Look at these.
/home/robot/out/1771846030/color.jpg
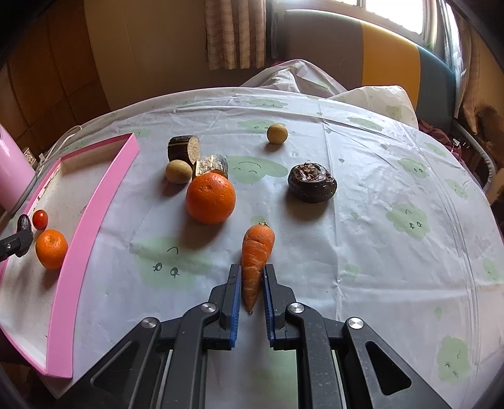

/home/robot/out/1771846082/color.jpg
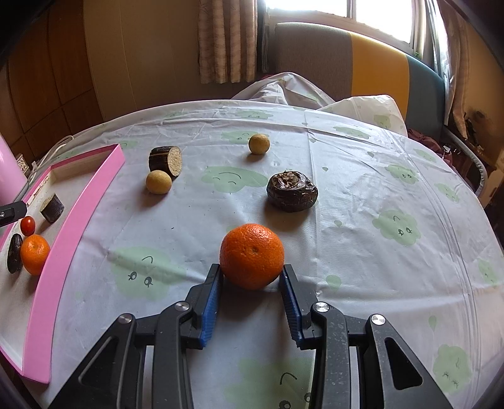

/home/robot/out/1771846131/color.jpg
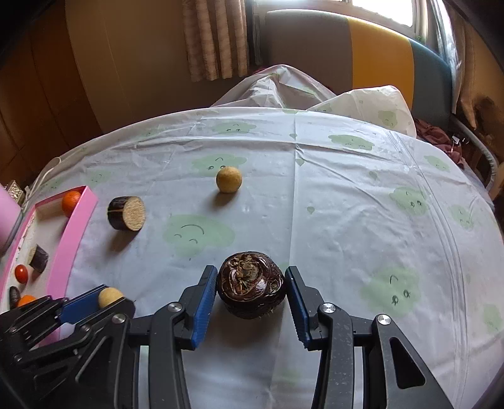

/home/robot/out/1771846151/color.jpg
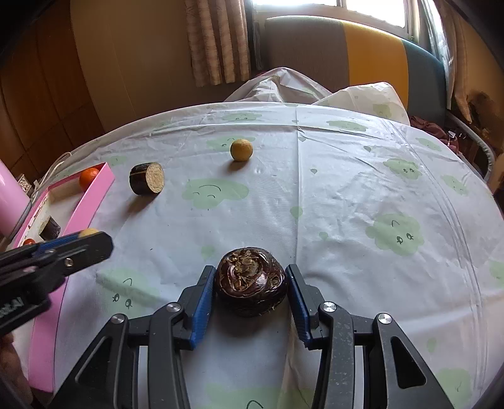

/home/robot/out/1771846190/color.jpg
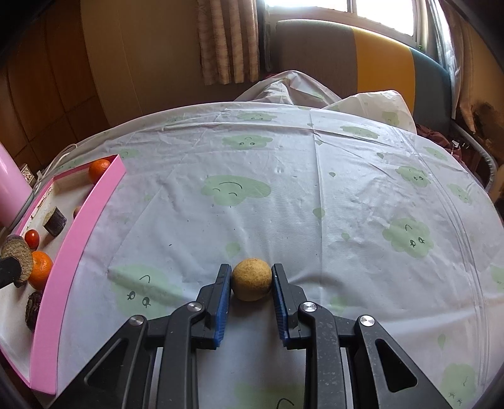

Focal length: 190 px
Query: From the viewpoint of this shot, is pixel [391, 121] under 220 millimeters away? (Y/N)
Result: N
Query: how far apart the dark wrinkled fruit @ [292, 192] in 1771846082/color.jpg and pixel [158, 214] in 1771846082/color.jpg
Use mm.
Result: 119 millimeters
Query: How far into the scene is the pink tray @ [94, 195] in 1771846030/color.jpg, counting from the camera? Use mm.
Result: I'd estimate 144 millimeters.
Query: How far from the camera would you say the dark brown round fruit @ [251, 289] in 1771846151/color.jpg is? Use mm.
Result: I'd estimate 96 millimeters.
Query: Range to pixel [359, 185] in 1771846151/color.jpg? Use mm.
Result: Roughly 172 millimeters from the viewpoint.
